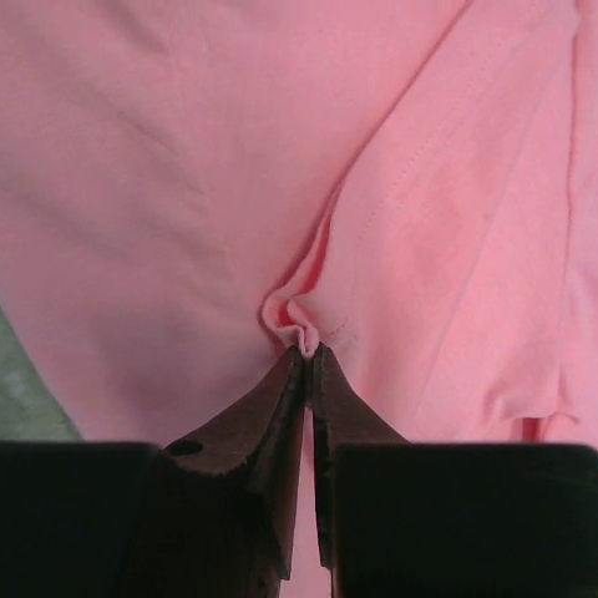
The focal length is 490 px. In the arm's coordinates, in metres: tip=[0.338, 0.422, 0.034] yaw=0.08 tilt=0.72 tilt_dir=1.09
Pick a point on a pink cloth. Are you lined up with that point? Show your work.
Pink cloth: pixel (187, 187)
Going straight down, the gripper lands at: (294, 343)
Error right in the picture ≈ -0.031 m
Error up in the picture ≈ 0.052 m
Picture right, in the arm's axes = (cos(yaw), sin(yaw)) = (cos(0.08), sin(0.08)) = (0.997, 0.080)
Picture up, in the arm's axes = (-sin(yaw), cos(yaw)) = (-0.080, 0.997)
Move = error right * picture right + error up * picture up = -0.031 * (0.997, 0.080) + 0.052 * (-0.080, 0.997) = (-0.035, 0.049) m
New position = tip + move = (0.338, 0.422) + (-0.035, 0.049) = (0.303, 0.471) m
Distance to move = sqrt((-0.035)^2 + 0.049^2) = 0.060 m
Lined up (within 0.02 m)? 0.060 >= 0.02, so no
